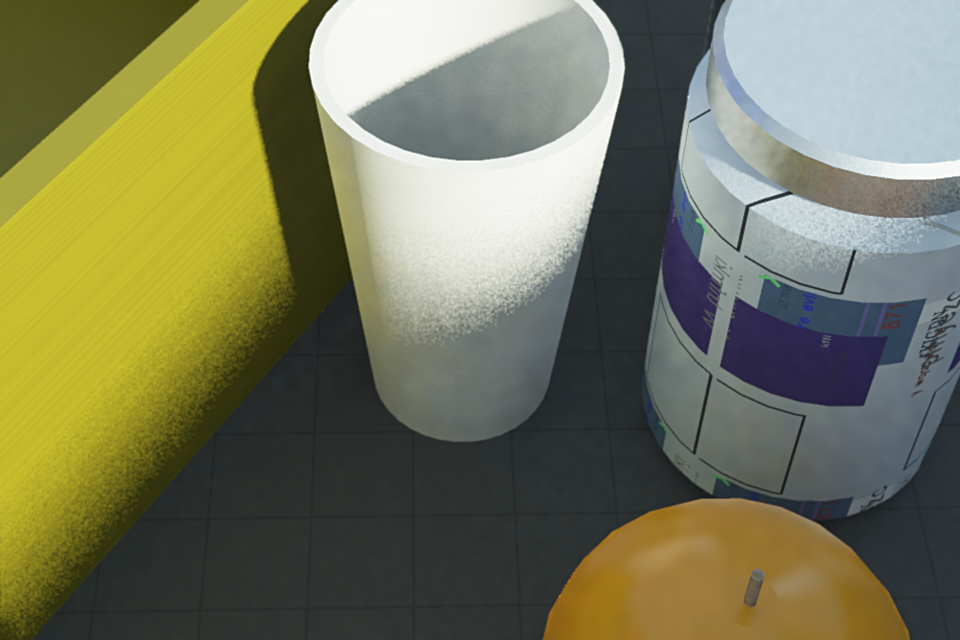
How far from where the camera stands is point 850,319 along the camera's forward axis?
1.110 ft

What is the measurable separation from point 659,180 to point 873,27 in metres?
0.149

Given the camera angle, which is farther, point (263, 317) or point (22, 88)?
point (22, 88)

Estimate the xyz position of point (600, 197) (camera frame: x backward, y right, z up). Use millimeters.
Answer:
(-474, 35, 36)

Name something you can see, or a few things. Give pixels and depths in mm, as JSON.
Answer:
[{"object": "cup", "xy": [465, 228], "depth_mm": 343}]

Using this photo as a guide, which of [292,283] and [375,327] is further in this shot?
[292,283]

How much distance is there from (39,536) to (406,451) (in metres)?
0.097

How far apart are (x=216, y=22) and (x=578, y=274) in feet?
0.495

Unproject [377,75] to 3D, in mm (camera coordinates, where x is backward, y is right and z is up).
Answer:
(-378, -24, 57)

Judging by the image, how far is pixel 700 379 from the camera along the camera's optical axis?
37.8cm

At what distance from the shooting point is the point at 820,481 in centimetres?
38.6

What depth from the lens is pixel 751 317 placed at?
0.350 metres

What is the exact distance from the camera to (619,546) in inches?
13.05

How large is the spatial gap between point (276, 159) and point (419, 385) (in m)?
0.065

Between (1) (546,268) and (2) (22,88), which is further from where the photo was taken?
(2) (22,88)

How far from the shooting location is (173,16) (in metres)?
0.515

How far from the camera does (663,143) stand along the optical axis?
488 millimetres

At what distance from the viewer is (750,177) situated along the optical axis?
0.329 meters
